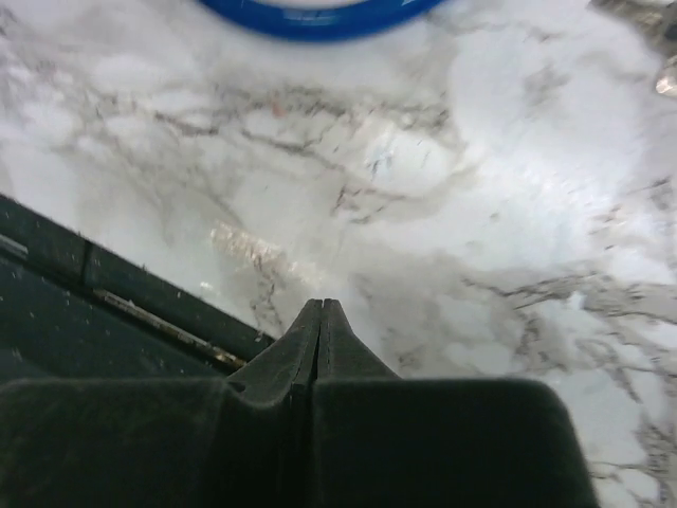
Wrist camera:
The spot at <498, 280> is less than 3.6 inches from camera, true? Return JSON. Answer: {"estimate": false}
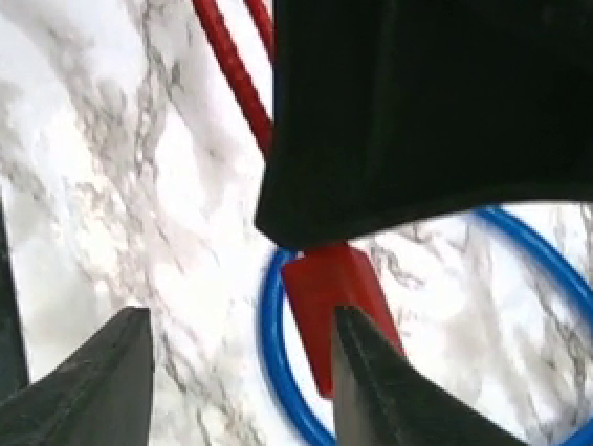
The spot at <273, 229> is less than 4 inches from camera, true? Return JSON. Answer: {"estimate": false}
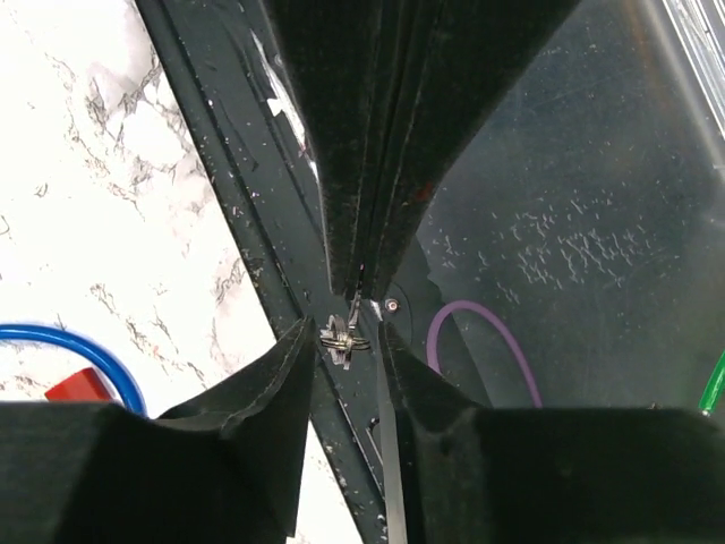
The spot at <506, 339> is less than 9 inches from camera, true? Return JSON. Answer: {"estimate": false}
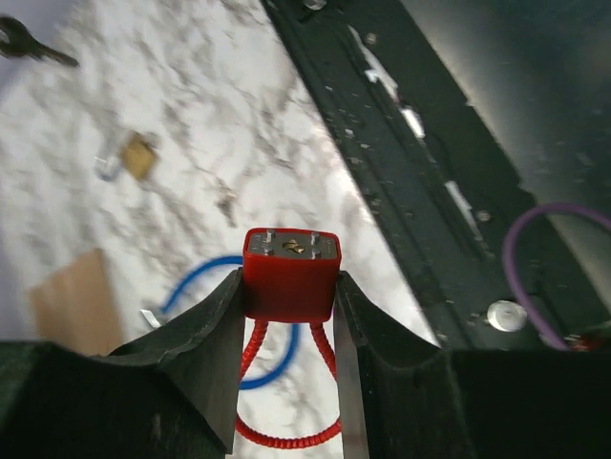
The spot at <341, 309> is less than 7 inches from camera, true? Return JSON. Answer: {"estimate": true}
